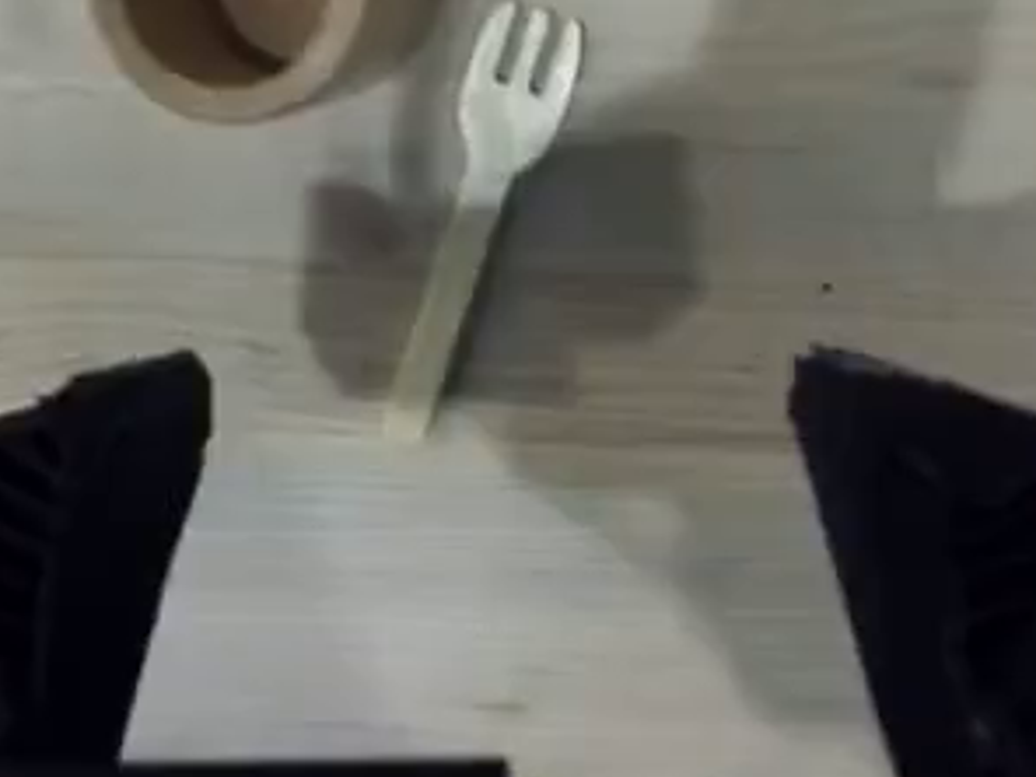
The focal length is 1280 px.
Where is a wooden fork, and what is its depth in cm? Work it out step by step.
Location: (481, 208)
Endpoints: (401, 435), (544, 7)
Apparent size = sqrt((544 - 401)**2 + (435 - 7)**2) = 451 px
Physical size ~ 11.3 cm
Distance = focal length * physical size / apparent size = 1280 * 11.3 / 451 = 32.1 cm
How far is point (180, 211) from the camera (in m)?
0.327
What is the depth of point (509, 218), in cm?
31.5
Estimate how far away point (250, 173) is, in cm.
32.3
